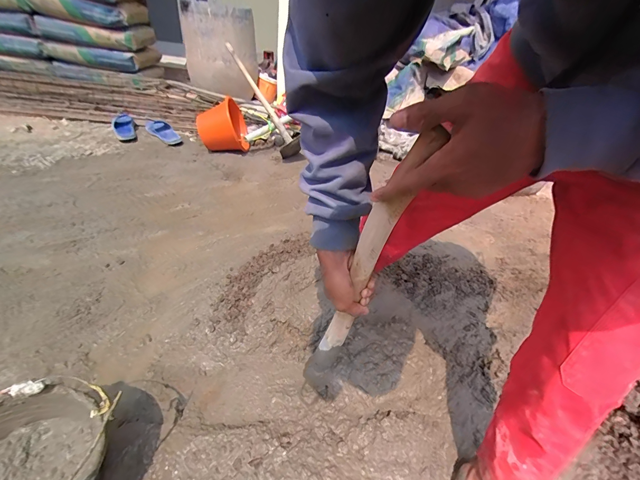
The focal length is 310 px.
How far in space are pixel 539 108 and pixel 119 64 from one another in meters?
2.75

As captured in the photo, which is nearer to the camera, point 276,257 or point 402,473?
point 402,473

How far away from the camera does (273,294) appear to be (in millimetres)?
947

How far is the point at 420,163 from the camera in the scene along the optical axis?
294 millimetres

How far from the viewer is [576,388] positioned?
1.269 feet

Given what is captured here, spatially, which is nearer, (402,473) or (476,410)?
(402,473)

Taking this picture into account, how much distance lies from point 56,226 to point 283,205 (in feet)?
2.97

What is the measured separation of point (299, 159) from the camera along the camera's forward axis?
174.4 centimetres

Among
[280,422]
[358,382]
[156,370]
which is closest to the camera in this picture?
[358,382]

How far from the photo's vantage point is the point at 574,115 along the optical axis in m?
0.23

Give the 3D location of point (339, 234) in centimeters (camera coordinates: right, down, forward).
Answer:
(2.7, -0.8, 43.5)

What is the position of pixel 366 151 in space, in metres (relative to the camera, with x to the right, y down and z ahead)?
(0.059, -0.111, 0.392)

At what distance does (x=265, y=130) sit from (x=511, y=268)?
1430 millimetres

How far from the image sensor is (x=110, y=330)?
91.6 cm

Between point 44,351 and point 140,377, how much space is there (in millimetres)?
292

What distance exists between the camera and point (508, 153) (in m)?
0.26

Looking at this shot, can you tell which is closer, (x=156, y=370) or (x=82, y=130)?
(x=156, y=370)

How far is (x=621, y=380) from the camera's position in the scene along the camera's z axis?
1.218ft

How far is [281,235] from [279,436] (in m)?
0.71

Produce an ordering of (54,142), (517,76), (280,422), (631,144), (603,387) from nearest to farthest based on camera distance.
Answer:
1. (631,144)
2. (603,387)
3. (517,76)
4. (280,422)
5. (54,142)

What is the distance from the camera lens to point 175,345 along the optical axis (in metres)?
0.89

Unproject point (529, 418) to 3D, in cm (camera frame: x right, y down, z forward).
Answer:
(30.2, 25.7, 44.8)

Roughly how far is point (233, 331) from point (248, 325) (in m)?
0.05
